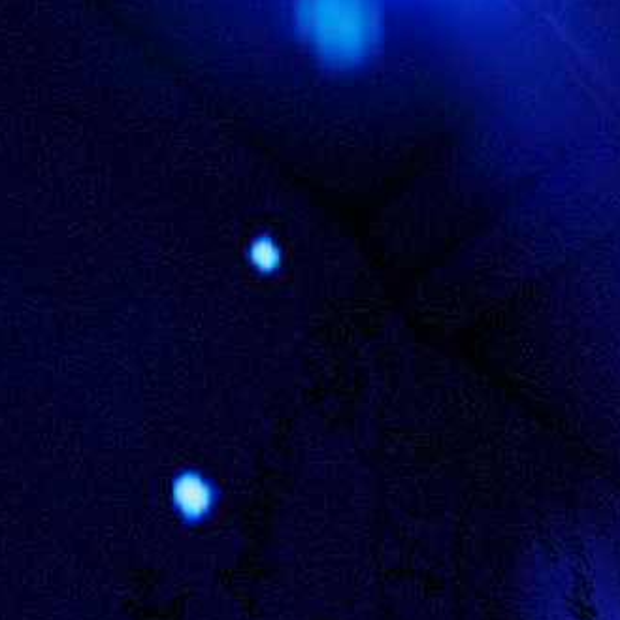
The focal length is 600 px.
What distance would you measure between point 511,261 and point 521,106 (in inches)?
42.8

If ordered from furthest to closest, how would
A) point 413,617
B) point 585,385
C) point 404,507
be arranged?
point 585,385
point 404,507
point 413,617

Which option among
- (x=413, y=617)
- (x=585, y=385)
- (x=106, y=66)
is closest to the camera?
(x=413, y=617)

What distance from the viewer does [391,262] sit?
521 cm

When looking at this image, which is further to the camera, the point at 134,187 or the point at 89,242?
the point at 134,187

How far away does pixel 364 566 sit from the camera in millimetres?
2836

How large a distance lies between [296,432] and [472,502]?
1.49 meters

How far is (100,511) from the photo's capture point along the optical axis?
203 centimetres

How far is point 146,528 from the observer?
83.5 inches

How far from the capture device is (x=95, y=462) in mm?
2140

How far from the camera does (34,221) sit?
2.71 meters

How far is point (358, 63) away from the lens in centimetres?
470

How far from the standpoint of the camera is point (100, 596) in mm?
1843

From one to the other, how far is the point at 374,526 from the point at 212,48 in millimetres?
3671

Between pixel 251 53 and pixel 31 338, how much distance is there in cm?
323

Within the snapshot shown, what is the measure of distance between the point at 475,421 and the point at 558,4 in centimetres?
289

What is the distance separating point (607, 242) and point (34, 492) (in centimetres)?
436

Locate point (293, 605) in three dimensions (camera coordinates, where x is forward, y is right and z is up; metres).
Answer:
(2.38, -0.07, -1.21)

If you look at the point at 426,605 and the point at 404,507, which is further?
the point at 404,507

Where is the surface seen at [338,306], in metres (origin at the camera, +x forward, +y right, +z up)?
(4.31, 0.18, 0.01)

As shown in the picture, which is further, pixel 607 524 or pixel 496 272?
pixel 607 524

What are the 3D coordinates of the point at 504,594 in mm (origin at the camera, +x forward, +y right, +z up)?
(3518, 1098, -1650)

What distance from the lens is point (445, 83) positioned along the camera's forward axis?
15.5 ft
